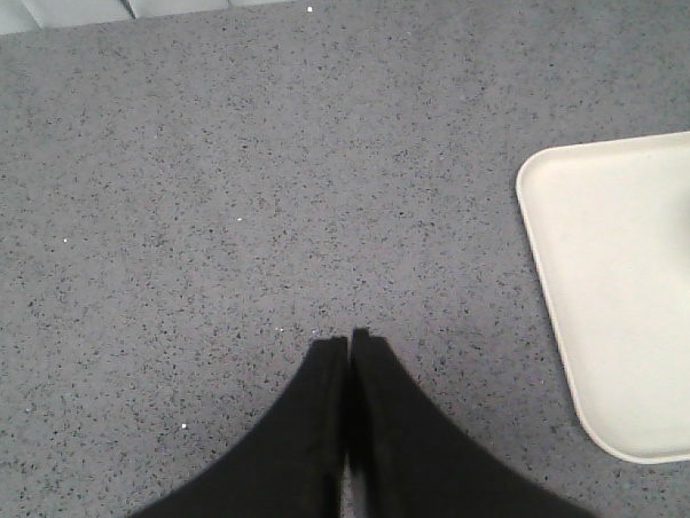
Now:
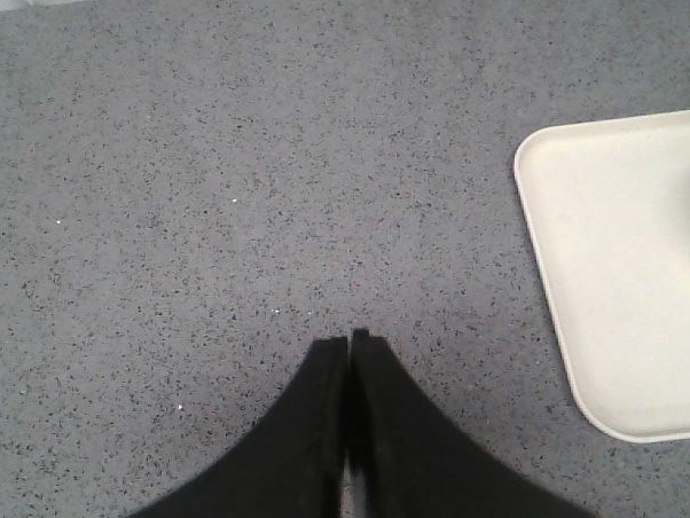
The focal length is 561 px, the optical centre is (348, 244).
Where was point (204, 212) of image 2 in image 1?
[209, 231]
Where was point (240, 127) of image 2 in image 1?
[245, 148]
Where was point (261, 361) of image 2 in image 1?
[266, 380]
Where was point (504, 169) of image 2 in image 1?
[507, 188]
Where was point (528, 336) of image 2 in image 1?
[532, 355]
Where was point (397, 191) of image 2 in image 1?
[400, 211]
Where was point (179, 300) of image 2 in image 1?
[184, 319]
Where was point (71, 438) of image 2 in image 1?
[76, 456]
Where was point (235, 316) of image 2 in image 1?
[240, 335]
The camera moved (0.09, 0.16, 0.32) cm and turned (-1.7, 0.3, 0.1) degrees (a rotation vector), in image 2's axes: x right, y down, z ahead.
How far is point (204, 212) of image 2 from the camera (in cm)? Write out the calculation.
Same point in image 1: (209, 231)
Lens distortion: small
With the camera's turn undone = (209, 231) rotated by (1.7, -0.3, -0.1) degrees = (206, 215)
Shift in y = 215 - 212 = 3 px, too small to triangulate
Estimated depth ~ 42.0 cm
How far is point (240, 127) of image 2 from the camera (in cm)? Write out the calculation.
Same point in image 1: (245, 148)
Lens distortion: small
With the camera's turn undone = (245, 148) rotated by (1.7, -0.3, -0.1) degrees = (241, 131)
Shift in y = 131 - 127 = 4 px, too small to triangulate
Estimated depth ~ 45.1 cm
